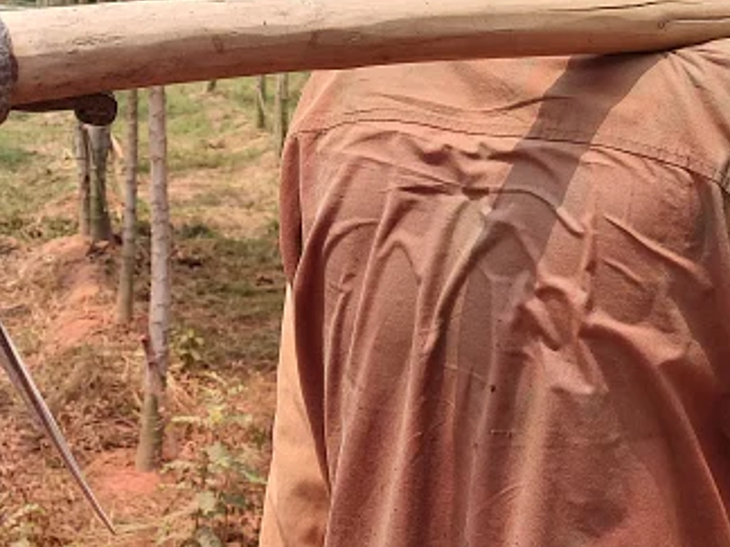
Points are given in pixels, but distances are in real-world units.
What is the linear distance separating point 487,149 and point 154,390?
5.78 meters

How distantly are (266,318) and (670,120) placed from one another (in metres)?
8.44

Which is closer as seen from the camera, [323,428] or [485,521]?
[485,521]

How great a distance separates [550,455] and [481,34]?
1.29ft

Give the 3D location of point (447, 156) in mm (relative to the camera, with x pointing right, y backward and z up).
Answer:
(77, -1108, 109)

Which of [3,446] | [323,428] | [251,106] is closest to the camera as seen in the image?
[323,428]

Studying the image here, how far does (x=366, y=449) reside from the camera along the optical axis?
1230 millimetres

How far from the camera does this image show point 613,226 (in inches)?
40.6

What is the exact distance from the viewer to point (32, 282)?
1025cm

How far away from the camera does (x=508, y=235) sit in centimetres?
108

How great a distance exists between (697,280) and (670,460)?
18cm

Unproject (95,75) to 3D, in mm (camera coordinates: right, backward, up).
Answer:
(-228, -1059, 172)

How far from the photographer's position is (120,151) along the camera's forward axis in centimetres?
1324

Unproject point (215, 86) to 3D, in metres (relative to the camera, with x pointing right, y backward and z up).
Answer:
(-2.48, -20.44, 3.17)

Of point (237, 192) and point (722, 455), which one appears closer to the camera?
point (722, 455)

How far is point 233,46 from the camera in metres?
1.10

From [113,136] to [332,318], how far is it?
438 inches

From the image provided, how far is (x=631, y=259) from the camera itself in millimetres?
1031

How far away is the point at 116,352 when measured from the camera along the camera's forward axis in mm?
8423

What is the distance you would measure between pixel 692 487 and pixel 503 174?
1.11 feet

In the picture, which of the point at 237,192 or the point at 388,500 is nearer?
the point at 388,500

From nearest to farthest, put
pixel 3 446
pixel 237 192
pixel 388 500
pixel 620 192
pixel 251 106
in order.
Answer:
pixel 620 192
pixel 388 500
pixel 3 446
pixel 237 192
pixel 251 106

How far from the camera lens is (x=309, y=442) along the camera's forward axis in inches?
56.9
